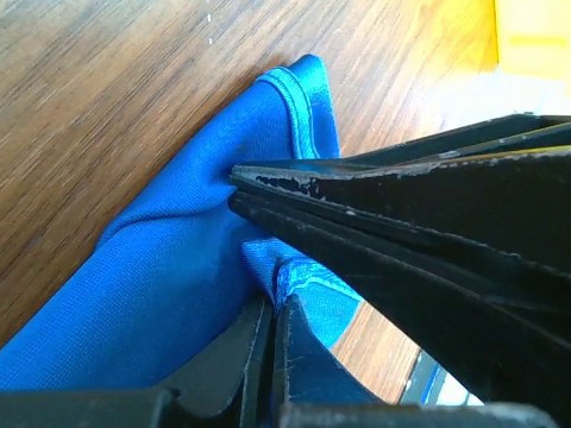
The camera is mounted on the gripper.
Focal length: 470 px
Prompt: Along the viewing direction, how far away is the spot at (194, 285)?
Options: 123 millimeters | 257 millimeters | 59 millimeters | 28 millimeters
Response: 123 millimeters

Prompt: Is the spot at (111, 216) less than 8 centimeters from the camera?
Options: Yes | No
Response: No

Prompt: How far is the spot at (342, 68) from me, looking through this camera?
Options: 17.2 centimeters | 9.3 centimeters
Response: 17.2 centimeters

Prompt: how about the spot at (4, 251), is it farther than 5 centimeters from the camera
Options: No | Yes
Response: Yes

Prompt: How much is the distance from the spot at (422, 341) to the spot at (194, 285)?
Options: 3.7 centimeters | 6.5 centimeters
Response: 6.5 centimeters

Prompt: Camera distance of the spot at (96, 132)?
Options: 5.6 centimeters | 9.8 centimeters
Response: 9.8 centimeters

